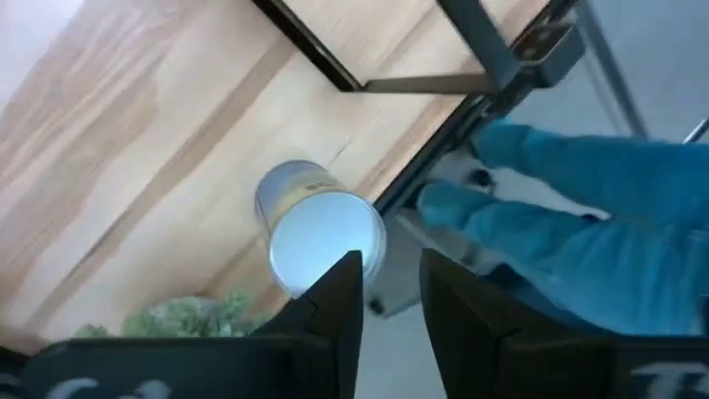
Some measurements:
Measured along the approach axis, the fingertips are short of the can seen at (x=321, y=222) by 8.5 centimeters.
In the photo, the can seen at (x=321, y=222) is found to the left of the gripper.
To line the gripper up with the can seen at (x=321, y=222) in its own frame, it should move 3.0 centimeters left and 2.2 centimeters down.
